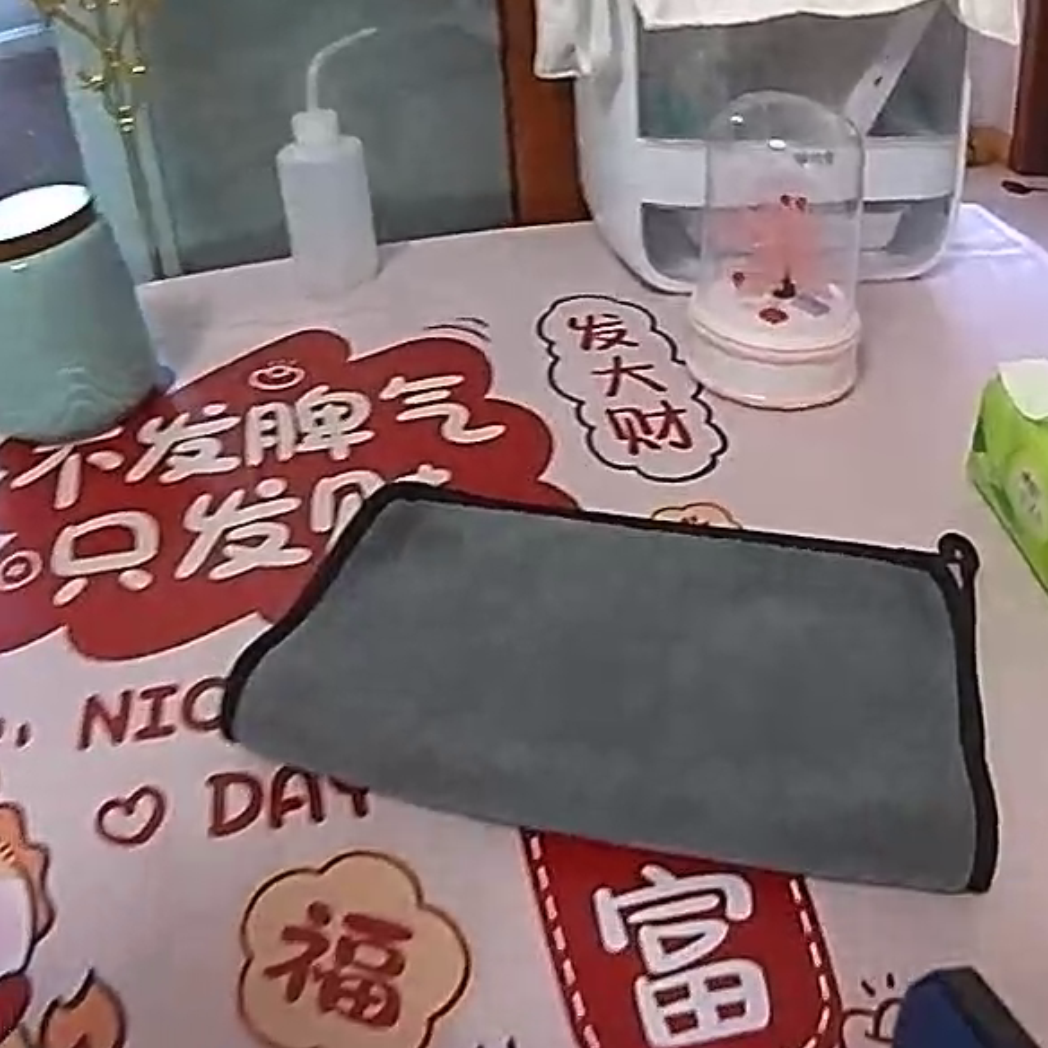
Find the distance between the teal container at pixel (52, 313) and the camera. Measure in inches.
23.3 inches.
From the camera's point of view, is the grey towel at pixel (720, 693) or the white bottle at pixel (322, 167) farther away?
The white bottle.
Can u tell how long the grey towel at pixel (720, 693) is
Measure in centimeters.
30.5 centimeters.
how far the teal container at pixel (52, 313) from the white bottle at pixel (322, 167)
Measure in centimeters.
22.8 centimeters.
